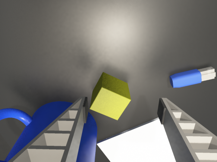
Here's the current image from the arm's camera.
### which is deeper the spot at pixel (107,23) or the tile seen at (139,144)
The tile seen at (139,144)

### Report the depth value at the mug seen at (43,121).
18.0 centimeters

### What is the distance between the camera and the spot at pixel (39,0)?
16.3 centimeters

